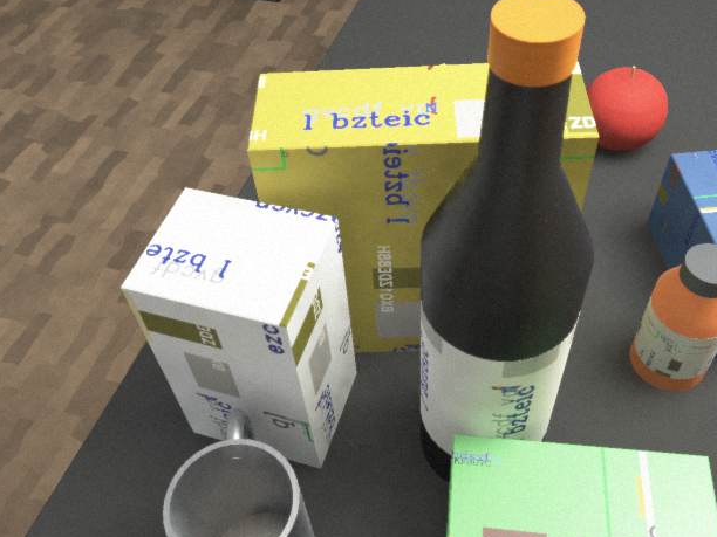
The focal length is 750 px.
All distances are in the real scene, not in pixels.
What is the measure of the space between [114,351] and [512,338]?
4.075 ft

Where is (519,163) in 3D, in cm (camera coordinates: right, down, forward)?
(5.9, -3.9, 27.5)

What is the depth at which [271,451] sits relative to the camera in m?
0.376

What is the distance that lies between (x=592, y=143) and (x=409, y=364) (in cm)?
20.8

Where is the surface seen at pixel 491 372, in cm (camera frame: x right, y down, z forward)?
(6.1, 4.8, 34.7)

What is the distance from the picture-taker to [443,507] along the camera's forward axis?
450mm

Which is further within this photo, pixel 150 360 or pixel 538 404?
pixel 150 360

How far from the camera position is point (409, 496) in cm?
45.6

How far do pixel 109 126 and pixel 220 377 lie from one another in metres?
1.609

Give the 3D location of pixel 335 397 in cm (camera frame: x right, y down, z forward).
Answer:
(-1.4, 8.1, 46.9)

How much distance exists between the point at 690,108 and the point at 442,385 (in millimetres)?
429

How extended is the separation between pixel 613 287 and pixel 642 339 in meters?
0.073

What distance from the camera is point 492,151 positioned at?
27.8 centimetres

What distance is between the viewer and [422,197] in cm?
40.3

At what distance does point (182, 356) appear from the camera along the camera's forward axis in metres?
0.409

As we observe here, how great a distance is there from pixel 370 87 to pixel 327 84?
0.024m

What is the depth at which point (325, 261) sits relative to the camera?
0.387 m

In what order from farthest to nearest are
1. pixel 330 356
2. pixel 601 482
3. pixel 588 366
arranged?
pixel 588 366, pixel 330 356, pixel 601 482

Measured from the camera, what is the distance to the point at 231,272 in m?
0.372

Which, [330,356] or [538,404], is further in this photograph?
[330,356]

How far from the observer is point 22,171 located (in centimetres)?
178.4

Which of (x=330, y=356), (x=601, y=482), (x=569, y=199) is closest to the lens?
(x=569, y=199)

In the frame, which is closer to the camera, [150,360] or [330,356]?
[330,356]
